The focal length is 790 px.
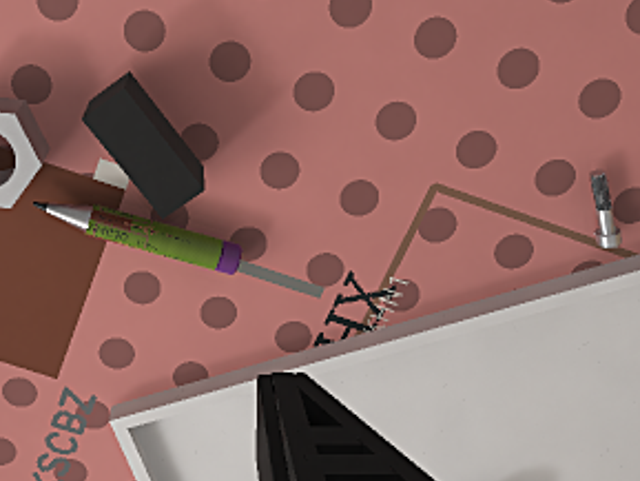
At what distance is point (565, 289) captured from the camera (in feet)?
1.166

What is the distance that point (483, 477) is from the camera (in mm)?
402

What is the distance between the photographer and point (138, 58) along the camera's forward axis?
0.968ft

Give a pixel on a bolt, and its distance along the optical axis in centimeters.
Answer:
(603,211), 34.5 centimeters

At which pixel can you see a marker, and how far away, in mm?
(149, 236), 314 mm

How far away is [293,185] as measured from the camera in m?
0.328

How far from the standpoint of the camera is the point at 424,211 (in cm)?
34.1

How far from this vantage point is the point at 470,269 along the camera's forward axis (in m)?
0.356

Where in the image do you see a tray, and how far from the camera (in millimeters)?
(539, 422), 392 millimeters

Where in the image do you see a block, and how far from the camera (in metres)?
(145, 145), 0.283 metres
